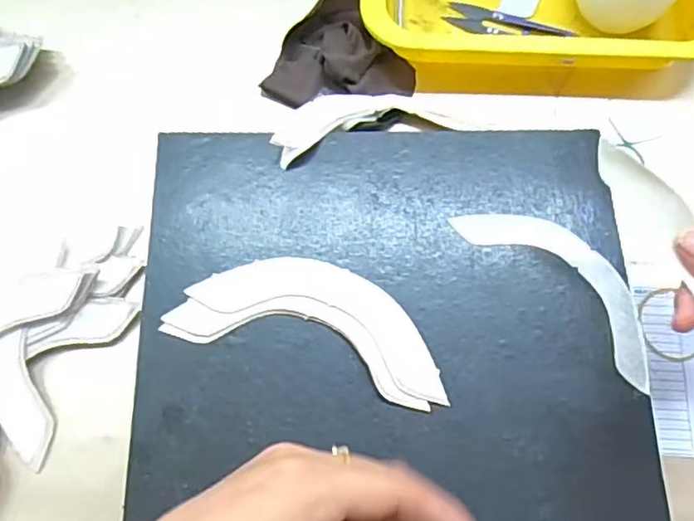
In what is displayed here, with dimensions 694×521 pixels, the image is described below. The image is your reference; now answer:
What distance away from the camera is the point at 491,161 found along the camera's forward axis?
40.2cm

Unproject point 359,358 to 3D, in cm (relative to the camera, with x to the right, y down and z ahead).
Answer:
(0.7, 5.9, 36.1)

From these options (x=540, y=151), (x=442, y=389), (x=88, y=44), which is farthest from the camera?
(x=88, y=44)

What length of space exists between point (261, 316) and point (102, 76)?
226mm

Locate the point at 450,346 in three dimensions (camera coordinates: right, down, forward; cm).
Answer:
(6.3, 5.2, 36.5)

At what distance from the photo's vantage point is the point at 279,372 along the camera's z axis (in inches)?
14.30

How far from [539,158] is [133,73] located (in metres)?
0.299

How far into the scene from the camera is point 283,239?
1.268 feet

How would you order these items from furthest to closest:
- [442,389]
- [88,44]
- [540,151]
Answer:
[88,44], [540,151], [442,389]

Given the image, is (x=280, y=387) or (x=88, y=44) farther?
(x=88, y=44)

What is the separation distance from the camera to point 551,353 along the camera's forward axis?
0.365m

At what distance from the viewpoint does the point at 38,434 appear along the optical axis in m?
0.371

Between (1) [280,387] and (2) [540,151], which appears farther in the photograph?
(2) [540,151]

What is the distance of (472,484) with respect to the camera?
344mm

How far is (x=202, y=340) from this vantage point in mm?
365

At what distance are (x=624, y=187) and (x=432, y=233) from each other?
11.5 centimetres

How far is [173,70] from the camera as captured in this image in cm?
44.7

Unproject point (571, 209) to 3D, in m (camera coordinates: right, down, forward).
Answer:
(0.145, -0.033, 0.389)

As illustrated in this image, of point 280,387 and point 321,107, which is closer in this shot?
point 280,387

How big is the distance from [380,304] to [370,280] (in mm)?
18

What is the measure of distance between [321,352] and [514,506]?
0.140m

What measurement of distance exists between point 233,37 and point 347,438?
297 millimetres

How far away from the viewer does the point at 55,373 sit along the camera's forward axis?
0.381m
